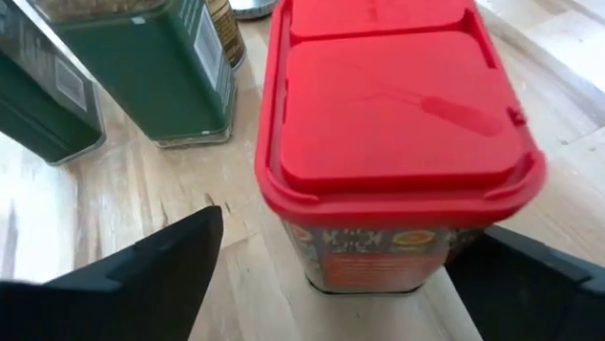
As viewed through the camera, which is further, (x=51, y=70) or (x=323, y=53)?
(x=51, y=70)

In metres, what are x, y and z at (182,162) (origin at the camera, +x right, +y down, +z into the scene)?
(-0.061, -0.004, 0.156)

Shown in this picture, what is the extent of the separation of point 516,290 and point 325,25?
0.076 metres

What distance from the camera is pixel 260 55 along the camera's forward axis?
193mm

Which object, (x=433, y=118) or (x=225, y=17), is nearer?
(x=433, y=118)

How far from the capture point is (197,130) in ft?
0.476

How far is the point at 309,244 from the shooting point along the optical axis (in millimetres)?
66

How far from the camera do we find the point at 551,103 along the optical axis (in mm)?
149

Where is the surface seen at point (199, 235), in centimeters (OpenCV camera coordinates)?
(-2.8, 1.8, 8.5)

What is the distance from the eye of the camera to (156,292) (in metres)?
0.065

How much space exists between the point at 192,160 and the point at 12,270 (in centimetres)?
9.0

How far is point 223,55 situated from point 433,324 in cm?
14.4

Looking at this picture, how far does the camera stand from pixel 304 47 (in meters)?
0.065

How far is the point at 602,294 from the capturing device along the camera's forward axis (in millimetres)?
56

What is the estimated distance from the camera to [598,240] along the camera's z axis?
4.50 inches

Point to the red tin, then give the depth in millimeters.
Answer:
[393, 142], 53 millimeters

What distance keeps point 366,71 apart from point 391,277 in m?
0.061

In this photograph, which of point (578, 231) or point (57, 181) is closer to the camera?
point (578, 231)
